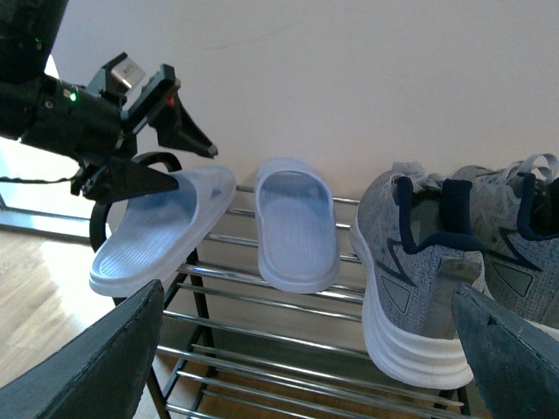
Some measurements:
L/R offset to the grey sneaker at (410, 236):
right: 0.084 meters
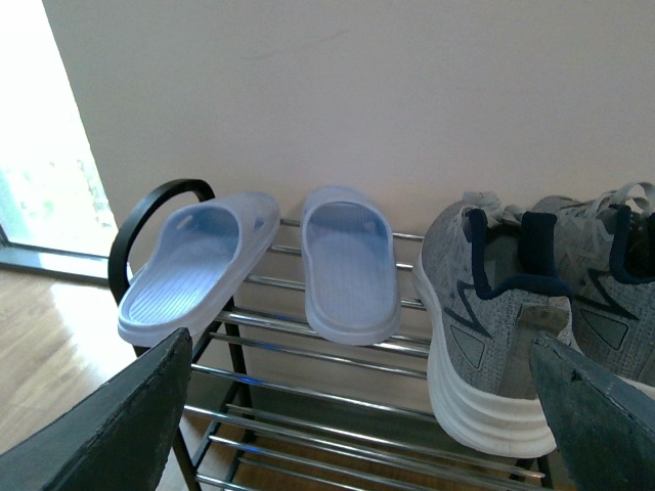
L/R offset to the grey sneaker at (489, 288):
right: 0.085 meters
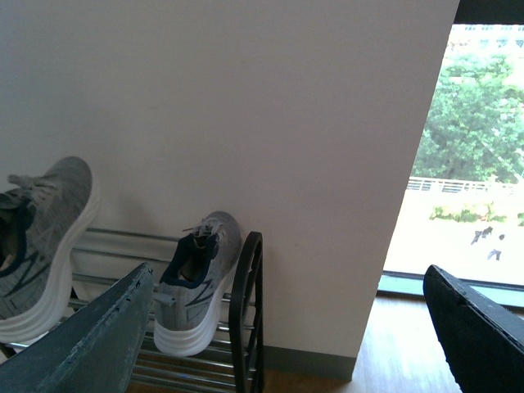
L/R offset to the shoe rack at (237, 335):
left: 0.044 meters
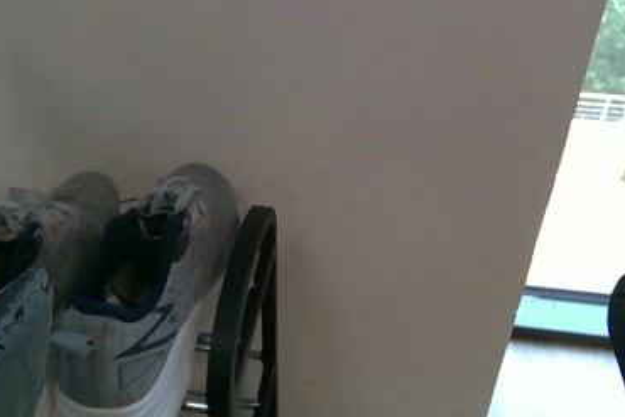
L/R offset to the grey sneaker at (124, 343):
left: 0.095 meters
